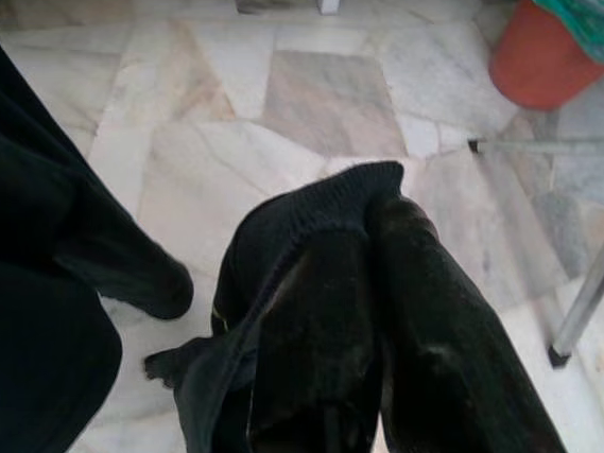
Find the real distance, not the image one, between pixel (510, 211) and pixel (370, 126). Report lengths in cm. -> 30.8 centimetres
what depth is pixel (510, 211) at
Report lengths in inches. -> 32.1 inches
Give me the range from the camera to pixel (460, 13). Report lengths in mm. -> 989 millimetres
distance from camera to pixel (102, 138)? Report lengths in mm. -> 806 millimetres
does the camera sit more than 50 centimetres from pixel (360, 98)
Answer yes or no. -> yes
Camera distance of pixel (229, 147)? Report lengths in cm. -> 82.3 centimetres
